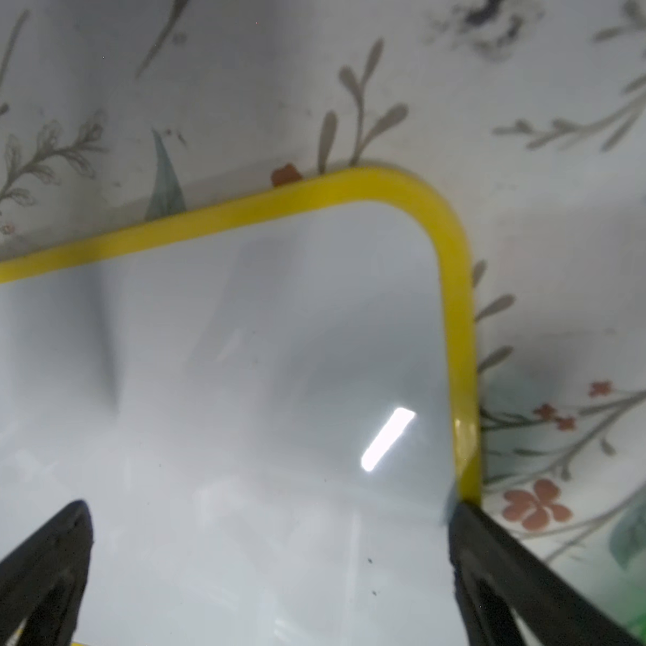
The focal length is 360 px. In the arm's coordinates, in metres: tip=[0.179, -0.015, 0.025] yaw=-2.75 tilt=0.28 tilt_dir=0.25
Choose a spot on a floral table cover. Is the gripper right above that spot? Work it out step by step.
Floral table cover: at (612, 167)
Going straight down, the gripper lands at: (294, 464)
Gap right in the image ≈ 0.055 m
Gap up in the image ≈ 0.081 m
Image right, in the arm's axes = (cos(yaw), sin(yaw)) = (cos(-2.75), sin(-2.75)) = (-0.924, -0.382)
Image up, in the arm's axes = (-sin(yaw), cos(yaw)) = (0.382, -0.924)
Move = gap right * image right + gap up * image up = 0.055 * (-0.924, -0.382) + 0.081 * (0.382, -0.924) = (-0.020, -0.096) m
Goal = tip + move = (0.179, -0.015) + (-0.020, -0.096) = (0.159, -0.111) m
Distance to move = sqrt((-0.020)^2 + (-0.096)^2) = 0.098 m
Lined up (within 0.02 m)? 0.098 >= 0.02, so no
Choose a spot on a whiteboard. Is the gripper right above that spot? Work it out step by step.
Whiteboard: at (221, 346)
Going straight down, the gripper lands at: (294, 464)
Gap right in the image ≈ -0.022 m
Gap up in the image ≈ 0.035 m
Image right, in the arm's axes = (cos(yaw), sin(yaw)) = (cos(-2.75), sin(-2.75)) = (-0.924, -0.382)
Image up, in the arm's axes = (-sin(yaw), cos(yaw)) = (0.382, -0.924)
Move = gap right * image right + gap up * image up = -0.022 * (-0.924, -0.382) + 0.035 * (0.382, -0.924) = (0.034, -0.024) m
Goal = tip + move = (0.179, -0.015) + (0.034, -0.024) = (0.213, -0.039) m
Distance to move = sqrt(0.034^2 + (-0.024)^2) = 0.042 m
Lined up (within 0.02 m)? 0.042 >= 0.02, so no
